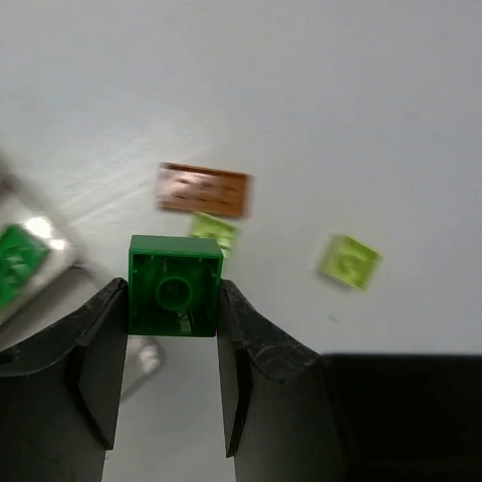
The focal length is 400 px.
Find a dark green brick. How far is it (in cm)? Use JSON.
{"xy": [176, 290], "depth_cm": 14.0}
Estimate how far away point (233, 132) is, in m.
0.294
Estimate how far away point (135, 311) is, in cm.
14.0
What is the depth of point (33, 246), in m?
0.265
